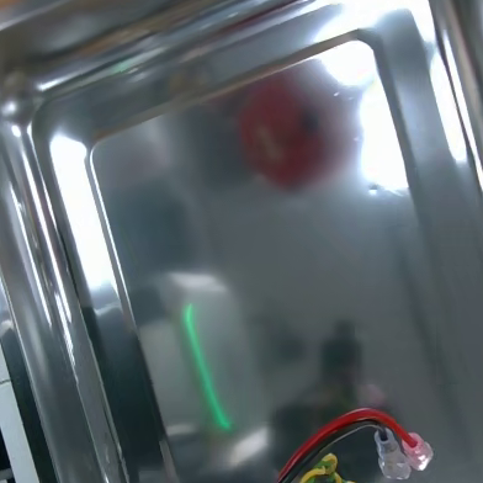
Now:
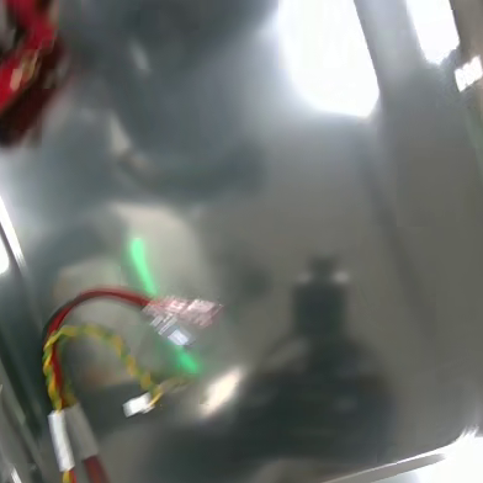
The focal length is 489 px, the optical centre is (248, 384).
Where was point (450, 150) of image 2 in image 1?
out of view
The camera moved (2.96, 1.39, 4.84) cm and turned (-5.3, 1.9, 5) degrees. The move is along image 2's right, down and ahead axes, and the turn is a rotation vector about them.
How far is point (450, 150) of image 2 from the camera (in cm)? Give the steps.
Match in image 1: out of view, so can't triangulate
Depth ≈ 16.8 cm
